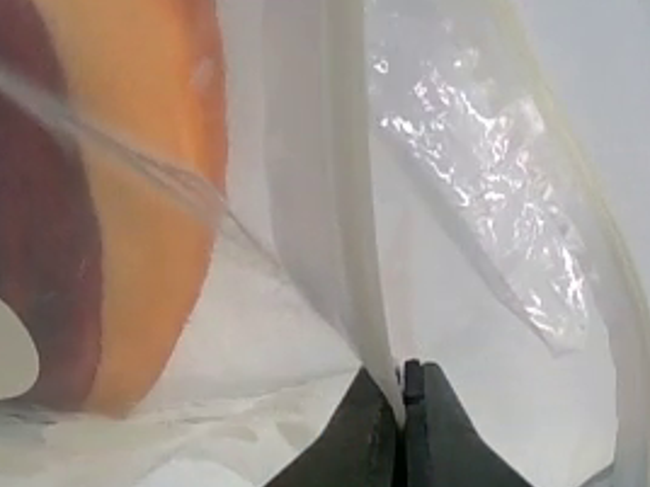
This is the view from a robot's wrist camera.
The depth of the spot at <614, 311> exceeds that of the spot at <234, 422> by 8.7cm.
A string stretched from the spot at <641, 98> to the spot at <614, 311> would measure 10.9cm.
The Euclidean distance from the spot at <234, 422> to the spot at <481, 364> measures 12.8cm.
